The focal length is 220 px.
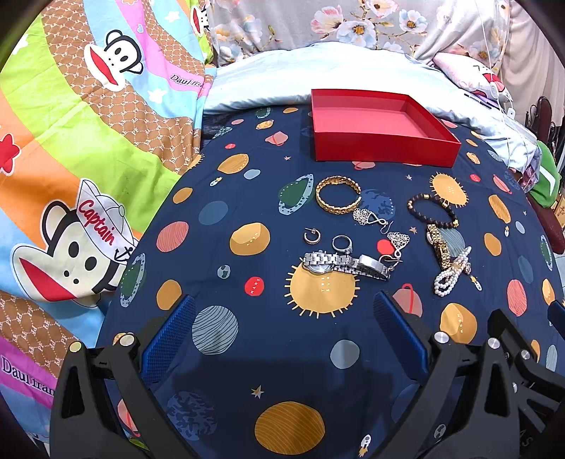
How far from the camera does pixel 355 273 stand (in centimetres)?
19.8

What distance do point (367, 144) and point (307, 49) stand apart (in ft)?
3.397

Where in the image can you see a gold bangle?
(338, 194)

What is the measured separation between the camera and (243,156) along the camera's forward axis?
1.141 feet

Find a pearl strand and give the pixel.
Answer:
[451, 272]

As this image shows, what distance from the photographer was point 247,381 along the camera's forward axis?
14.6 centimetres

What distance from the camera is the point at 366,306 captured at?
17.7 cm

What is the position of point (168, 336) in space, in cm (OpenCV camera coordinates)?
(-5.0, 4.7, 7.8)

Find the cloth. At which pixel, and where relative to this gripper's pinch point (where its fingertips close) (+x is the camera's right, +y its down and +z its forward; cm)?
(246,371), offset (-3.0, 8.4, 2.2)

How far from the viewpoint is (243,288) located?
0.202 meters

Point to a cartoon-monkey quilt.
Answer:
[82, 158]

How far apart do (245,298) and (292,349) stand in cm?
6.5

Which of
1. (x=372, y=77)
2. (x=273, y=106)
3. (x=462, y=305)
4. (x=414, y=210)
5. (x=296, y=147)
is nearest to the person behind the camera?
(x=462, y=305)

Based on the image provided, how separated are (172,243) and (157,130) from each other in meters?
0.309

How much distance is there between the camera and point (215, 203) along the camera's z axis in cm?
28.3

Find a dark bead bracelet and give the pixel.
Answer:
[433,209]

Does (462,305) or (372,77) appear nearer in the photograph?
(462,305)

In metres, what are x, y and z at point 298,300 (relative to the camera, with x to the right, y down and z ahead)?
(0.014, 0.065, 0.189)

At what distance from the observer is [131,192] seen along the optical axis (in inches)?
12.23

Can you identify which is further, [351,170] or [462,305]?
[351,170]

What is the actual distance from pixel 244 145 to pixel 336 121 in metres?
0.192

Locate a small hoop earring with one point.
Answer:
(311,236)

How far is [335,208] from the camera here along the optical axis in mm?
244
